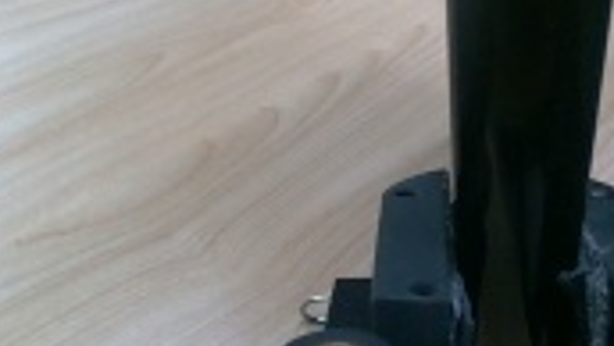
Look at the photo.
1. How far off is pixel (455, 333) from whoever took this picture?
approximately 3.1 inches
2. Guess how far pixel (19, 48) is from the lens.
approximately 15.6 inches
3. What's the camera's distance to pixel (330, 165)?
approximately 14.8 inches
4. Estimate how far from the lens pixel (337, 165) is.
approximately 14.8 inches
5. What depth does the camera see pixel (280, 101) at?
approximately 15.8 inches
6. What's the camera's distance to pixel (430, 98)?
approximately 16.8 inches
7. How far is pixel (183, 115) from where the picture was taken?
approximately 15.1 inches
8. How long would a straight line from pixel (455, 333) to pixel (430, 98) be?
approximately 14.1 inches
